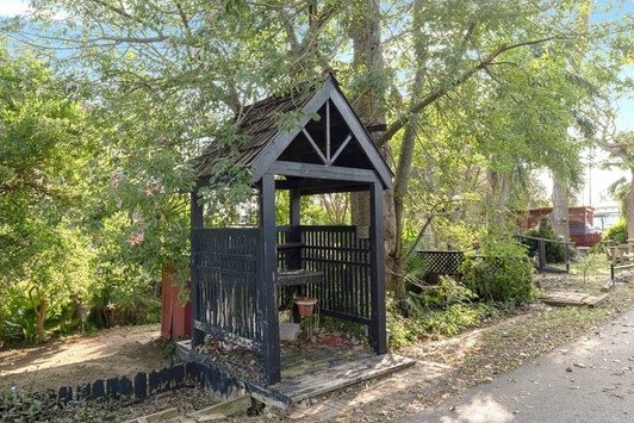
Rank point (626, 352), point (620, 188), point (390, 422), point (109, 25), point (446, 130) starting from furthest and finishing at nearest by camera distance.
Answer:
point (620, 188), point (446, 130), point (109, 25), point (626, 352), point (390, 422)

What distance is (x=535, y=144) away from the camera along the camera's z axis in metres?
7.38

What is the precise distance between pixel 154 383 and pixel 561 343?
5471 millimetres

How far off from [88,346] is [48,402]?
4.03 metres

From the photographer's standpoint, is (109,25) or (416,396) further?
(109,25)

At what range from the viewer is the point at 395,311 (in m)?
7.75

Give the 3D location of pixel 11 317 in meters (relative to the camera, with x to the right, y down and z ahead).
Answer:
(-6.53, 2.27, 9.38)

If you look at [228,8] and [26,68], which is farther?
[26,68]

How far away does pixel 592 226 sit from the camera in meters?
26.5

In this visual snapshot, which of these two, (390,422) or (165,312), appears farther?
(165,312)

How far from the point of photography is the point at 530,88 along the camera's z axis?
274 inches

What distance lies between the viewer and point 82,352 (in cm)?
810

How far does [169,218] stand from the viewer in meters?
6.26

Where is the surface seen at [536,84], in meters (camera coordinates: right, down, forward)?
(3.31, -1.92, 7.13)

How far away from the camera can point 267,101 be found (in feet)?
19.4

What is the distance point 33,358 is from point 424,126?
828 centimetres

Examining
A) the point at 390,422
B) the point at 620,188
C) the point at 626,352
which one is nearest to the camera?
the point at 390,422

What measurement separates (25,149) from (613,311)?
10.5 metres

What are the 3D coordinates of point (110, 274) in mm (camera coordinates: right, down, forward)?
(-4366, 1334, 9401)

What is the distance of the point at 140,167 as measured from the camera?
4.25m

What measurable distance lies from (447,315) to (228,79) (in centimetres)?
560

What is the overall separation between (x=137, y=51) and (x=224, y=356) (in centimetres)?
481

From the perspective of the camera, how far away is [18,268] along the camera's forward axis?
7.45 m
